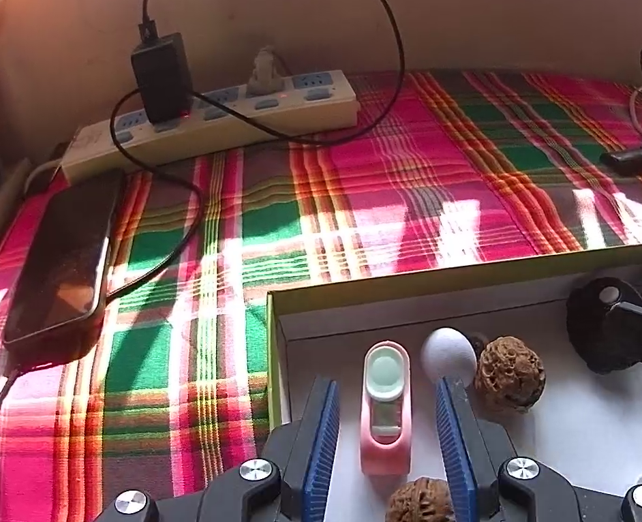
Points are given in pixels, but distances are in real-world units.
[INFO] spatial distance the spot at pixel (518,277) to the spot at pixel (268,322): 110 millimetres
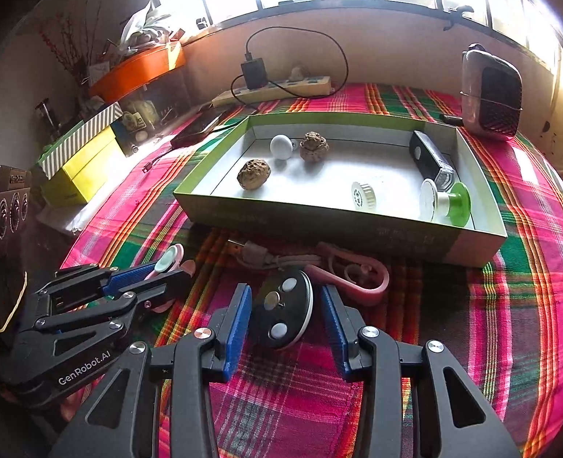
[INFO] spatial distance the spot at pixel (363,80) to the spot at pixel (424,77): 151 millimetres
